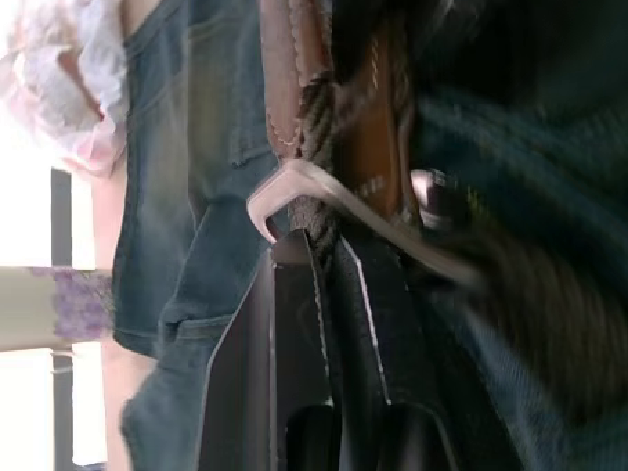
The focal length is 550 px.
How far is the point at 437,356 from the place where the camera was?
67 mm

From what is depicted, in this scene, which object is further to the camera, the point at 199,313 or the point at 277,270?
the point at 199,313

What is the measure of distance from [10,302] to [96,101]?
0.649ft

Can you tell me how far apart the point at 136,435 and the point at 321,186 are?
0.381 meters

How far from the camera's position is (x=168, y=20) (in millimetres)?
414

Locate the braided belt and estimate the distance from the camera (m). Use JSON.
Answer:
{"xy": [298, 64], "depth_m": 0.101}

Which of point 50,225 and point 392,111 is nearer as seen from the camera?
point 392,111

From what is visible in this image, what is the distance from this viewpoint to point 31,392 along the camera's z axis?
26.23 inches

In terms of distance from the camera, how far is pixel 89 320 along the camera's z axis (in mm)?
449

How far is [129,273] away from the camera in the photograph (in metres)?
0.439

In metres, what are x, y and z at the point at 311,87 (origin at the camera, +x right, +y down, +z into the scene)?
(0.000, -0.027, 0.098)

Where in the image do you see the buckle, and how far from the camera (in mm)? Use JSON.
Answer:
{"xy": [311, 191], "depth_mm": 91}

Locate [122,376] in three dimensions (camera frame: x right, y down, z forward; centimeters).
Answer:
(-16.5, 12.1, 46.0)

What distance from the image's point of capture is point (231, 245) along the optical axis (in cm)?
29.3

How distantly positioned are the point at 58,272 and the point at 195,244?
200mm

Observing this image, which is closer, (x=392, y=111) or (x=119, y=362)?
(x=392, y=111)

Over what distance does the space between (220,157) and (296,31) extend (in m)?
0.226

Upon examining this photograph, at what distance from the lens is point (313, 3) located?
103 mm

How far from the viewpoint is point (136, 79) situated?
0.463 meters
